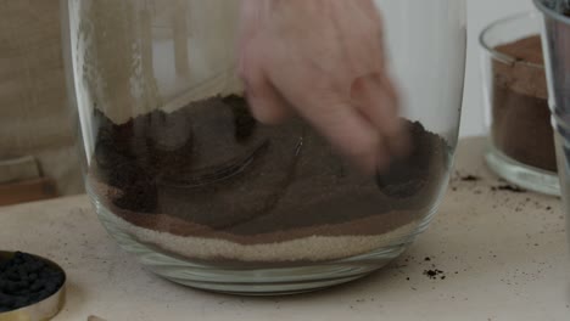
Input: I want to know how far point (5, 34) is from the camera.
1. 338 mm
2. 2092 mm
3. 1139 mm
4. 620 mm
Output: 3.
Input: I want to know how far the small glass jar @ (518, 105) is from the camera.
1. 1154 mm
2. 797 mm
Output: 1.
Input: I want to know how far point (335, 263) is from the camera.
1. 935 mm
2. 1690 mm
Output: 1.
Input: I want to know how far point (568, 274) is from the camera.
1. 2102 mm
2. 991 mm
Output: 2.
